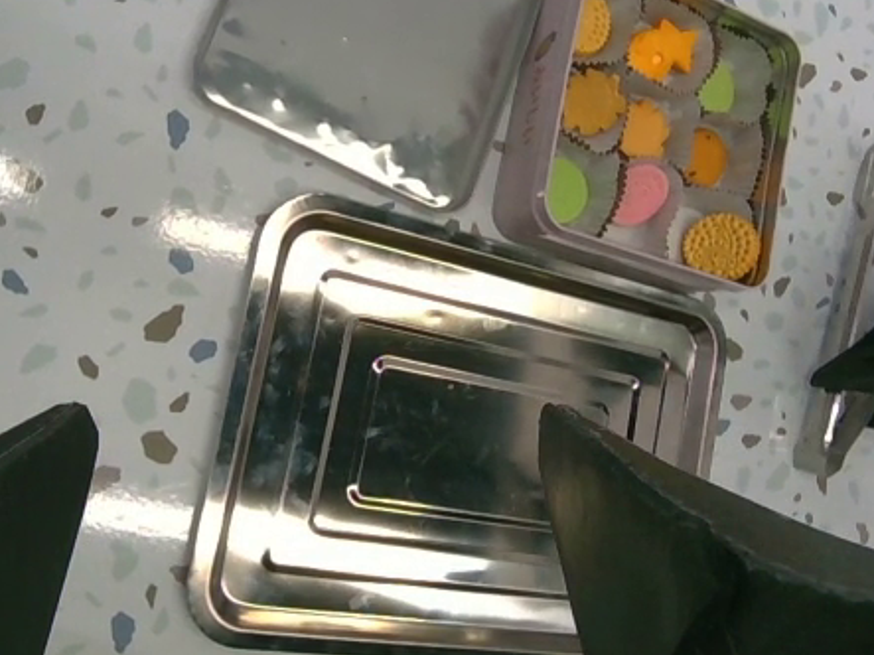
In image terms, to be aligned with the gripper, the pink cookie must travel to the left.
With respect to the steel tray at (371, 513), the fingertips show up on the left side of the frame.
